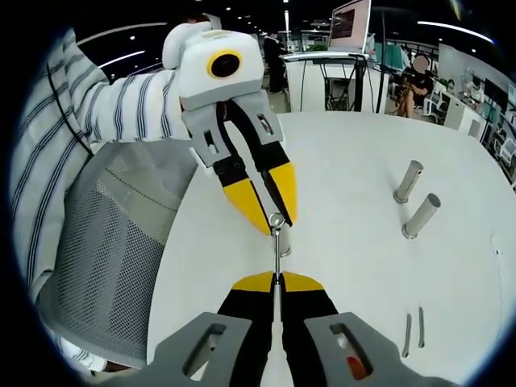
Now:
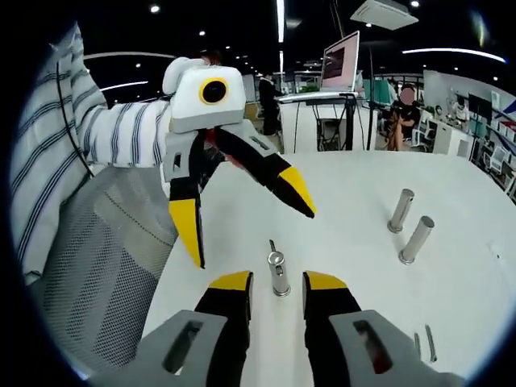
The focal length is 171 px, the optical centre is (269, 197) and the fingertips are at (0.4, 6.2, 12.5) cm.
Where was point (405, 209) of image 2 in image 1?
[412, 181]
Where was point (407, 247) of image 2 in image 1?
[411, 221]
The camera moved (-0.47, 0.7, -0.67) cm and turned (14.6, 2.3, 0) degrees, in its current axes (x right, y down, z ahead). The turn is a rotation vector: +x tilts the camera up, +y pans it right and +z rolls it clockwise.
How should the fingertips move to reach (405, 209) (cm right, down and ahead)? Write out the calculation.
In image 1: (412, 181)
Lens distortion: too large to triangulate
Depth by eye ≈ 17.6 cm
Right of the camera ≈ 18.2 cm
Down from the camera ≈ 1.5 cm
Offset = (right, down, depth) - fingertips = (18.2, 1.5, 17.6) - (0.4, 6.2, 12.5) = (17.8, -4.7, 5.1) cm
Is that point where the fingertips would close? no
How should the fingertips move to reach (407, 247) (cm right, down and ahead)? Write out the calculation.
In image 1: (411, 221)
Lens distortion: too large to triangulate
Depth by eye ≈ 15.0 cm
Right of the camera ≈ 16.7 cm
Down from the camera ≈ 6.0 cm
Offset = (right, down, depth) - fingertips = (16.7, 6.0, 15.0) - (0.4, 6.2, 12.5) = (16.3, -0.2, 2.5) cm
Is that point where the fingertips would close? no
